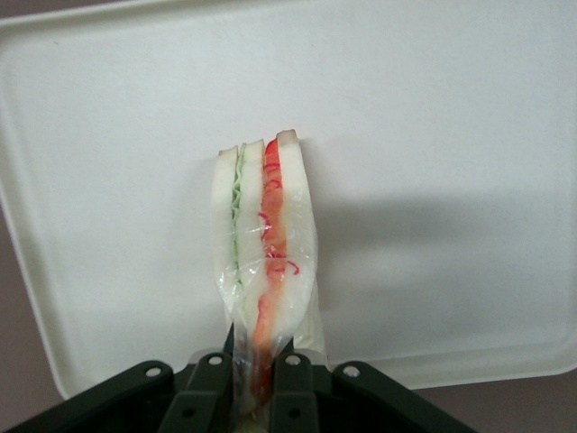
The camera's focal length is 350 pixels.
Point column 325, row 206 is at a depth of 9.0 inches.
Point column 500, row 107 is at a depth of 8.4 inches.
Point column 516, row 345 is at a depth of 9.6 inches.
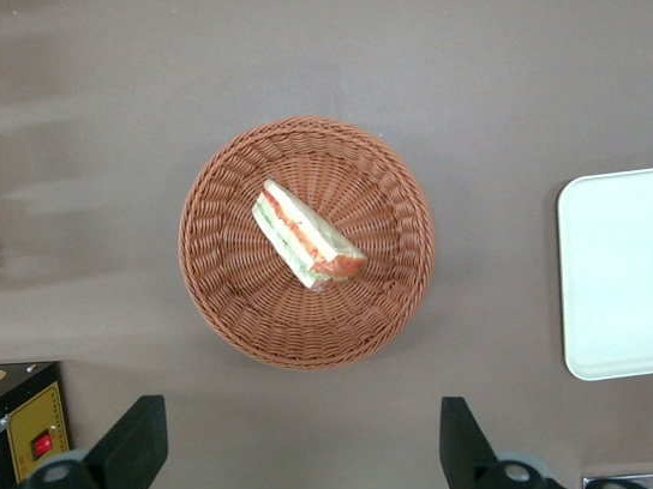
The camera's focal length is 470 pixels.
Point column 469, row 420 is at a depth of 5.0 inches.
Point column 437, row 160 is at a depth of 22.4 inches.
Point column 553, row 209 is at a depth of 22.5 inches.
